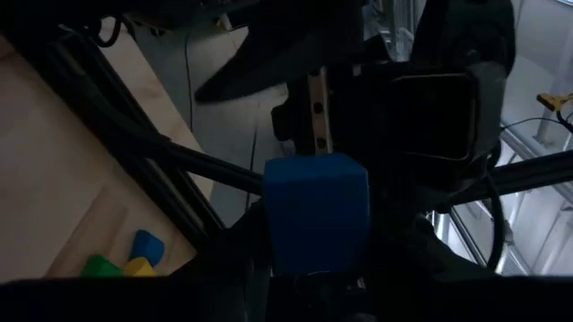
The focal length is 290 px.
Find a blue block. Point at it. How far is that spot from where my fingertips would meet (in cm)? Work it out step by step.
Where the fingertips would meet: pixel (315, 215), depth ≈ 11.0 cm
Blue block: pixel (317, 205), depth ≈ 8.2 cm
Forward = object depth − fingertip depth = 8.2 − 11.0 = -2.8 cm
Right of the fingertips ≈ -0.2 cm
Down from the fingertips ≈ -0.8 cm
Distance = √(forward² + right² + down²) = √((-2.8)² + (-0.2)² + (-0.8)²) = 2.9 cm
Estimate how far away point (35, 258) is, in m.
0.228
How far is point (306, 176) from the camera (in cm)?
8.1
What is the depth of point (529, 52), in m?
2.928
